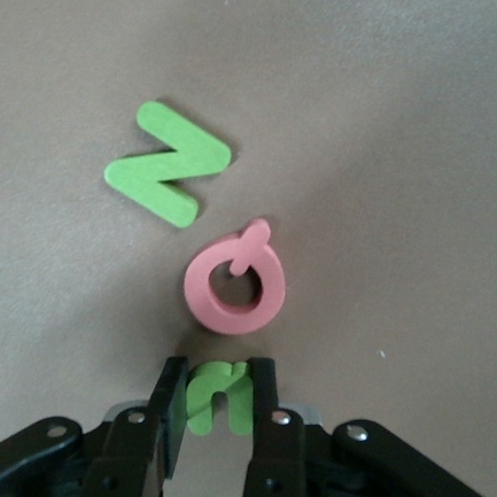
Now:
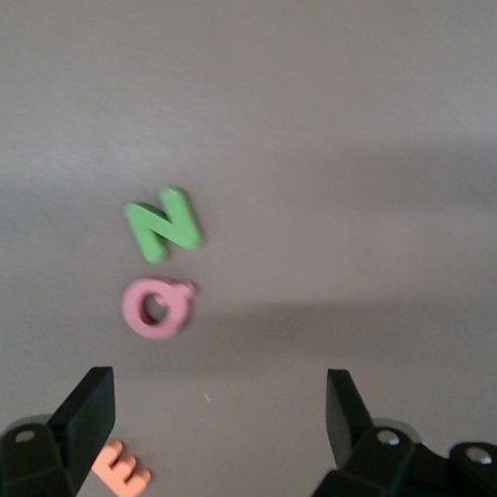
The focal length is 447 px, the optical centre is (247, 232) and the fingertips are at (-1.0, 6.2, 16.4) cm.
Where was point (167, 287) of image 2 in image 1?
[233, 244]
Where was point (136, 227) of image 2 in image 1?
[136, 193]
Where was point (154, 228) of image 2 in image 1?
[160, 176]
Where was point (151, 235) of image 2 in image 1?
[163, 187]
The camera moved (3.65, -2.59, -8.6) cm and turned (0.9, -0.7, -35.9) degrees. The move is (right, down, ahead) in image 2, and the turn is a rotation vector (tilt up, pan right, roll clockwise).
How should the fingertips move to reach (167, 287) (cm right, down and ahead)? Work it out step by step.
Same point in image 1: (233, 244)
Lens distortion: small
With the camera's turn undone = (233, 244) rotated by (-0.9, 0.7, 35.9) degrees = (232, 242)
Parallax in x = 232 - 167 = 65 px
Pixels from centre = 232 - 247 = -15 px
Depth = (focal length × move right - pixels from centre × move ahead) / parallax = (447 × 3.65 - (-15) × (-8.6)) / 65 = (1631.55 - 129) / 65 = 1502.55 / 65 = 23.1 cm
Right of the camera = (x - centre x) × depth / focal length = (167 - 247) × 23.1 / 447 = -4.1 cm
Down from the camera = (y - centre y) × depth / focal length = (287 - 232) × 23.1 / 447 = 2.8 cm
From the fingertips = (right, down, depth) - fingertips = (-4.1, 2.8, 23.1) - (-1.0, 6.2, 16.4) = (-3.1, -3.4, 6.7) cm
Would the fingertips close on that exact spot? no
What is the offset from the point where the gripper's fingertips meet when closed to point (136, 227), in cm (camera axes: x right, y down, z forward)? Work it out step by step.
Same point in image 1: (136, 193)
Lens distortion: small
With the camera's turn undone = (136, 193) rotated by (-0.9, 0.7, 35.9) degrees = (183, 144)
Parallax in y = 144 - 227 = -83 px
Pixels from centre = 144 - 232 = -88 px
Depth = (focal length × move down - pixels from centre × move ahead) / parallax = (447 × (-2.59) - (-88) × (-8.6)) / (-83) = (-1157.73 - 756.8) / (-83) = -1914.53 / (-83) = 23.1 cm
Right of the camera = (x - centre x) × depth / focal length = (136 - 247) × 23.1 / 447 = -5.7 cm
Down from the camera = (y - centre y) × depth / focal length = (227 - 232) × 23.1 / 447 = -0.3 cm
From the fingertips = (right, down, depth) - fingertips = (-5.7, -0.3, 23.1) - (-1.0, 6.2, 16.4) = (-4.7, -6.5, 6.7) cm
Would the fingertips close on that exact spot? no
